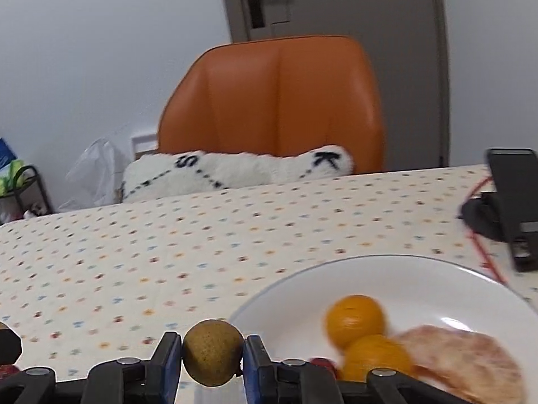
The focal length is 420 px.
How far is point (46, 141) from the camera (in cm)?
180.8
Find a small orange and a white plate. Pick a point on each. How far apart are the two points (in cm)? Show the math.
Small orange: at (357, 317), depth ≈ 23.2 cm
White plate: at (416, 292), depth ≈ 25.6 cm
Gap across the image ≈ 5.2 cm
Depth gap = 25.6 − 23.2 = 2.4 cm
Straight-line distance = √(gap across the image² + depth gap²) = √(5.2² + 2.4²) = 5.7 cm
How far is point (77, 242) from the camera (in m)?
0.48
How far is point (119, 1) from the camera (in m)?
1.47
